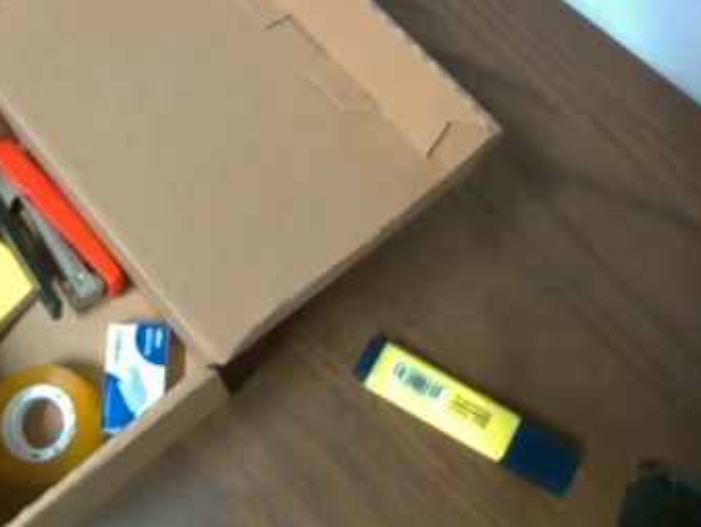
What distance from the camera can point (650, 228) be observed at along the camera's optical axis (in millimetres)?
393

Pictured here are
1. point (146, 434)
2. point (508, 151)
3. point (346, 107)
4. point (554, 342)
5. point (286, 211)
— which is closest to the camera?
point (146, 434)

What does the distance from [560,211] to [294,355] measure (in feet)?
0.557

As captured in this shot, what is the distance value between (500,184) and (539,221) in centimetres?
3.0

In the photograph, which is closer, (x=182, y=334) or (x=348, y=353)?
(x=182, y=334)

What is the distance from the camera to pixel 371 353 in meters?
0.343

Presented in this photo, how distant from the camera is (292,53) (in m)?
0.304

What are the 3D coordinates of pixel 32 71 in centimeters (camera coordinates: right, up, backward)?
(-13.5, 8.2, -27.5)

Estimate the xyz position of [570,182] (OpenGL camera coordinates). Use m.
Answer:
(0.124, 0.046, -0.396)

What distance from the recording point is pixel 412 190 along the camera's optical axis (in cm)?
28.9

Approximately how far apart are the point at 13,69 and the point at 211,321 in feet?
0.460

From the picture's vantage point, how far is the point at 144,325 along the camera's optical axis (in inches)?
12.83

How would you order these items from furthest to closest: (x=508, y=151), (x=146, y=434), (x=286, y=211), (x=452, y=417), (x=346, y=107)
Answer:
(x=508, y=151) > (x=452, y=417) > (x=346, y=107) > (x=286, y=211) > (x=146, y=434)

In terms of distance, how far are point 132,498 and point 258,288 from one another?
0.141m

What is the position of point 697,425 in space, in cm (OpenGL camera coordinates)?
(17.7, -8.3, -36.2)

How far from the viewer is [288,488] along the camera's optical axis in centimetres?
33.0

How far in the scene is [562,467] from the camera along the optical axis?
0.331m

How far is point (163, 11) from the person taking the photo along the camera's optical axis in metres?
0.300

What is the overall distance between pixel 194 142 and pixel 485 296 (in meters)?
0.179

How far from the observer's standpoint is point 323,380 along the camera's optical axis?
1.139 ft

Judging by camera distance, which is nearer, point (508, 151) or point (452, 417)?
point (452, 417)

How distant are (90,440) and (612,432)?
26.0 centimetres
